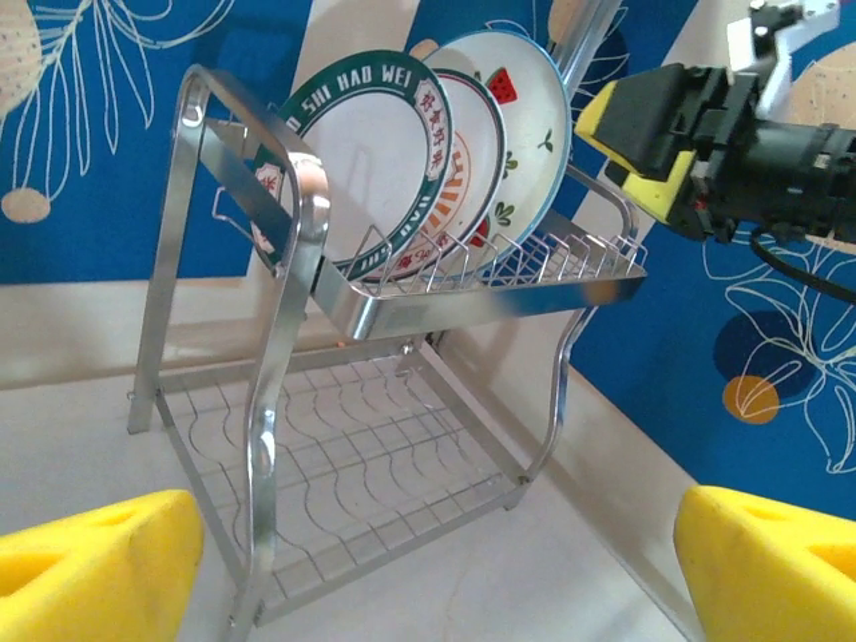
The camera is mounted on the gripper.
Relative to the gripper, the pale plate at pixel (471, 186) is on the right.
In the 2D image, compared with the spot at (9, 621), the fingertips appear higher.
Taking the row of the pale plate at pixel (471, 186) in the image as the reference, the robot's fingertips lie below it.
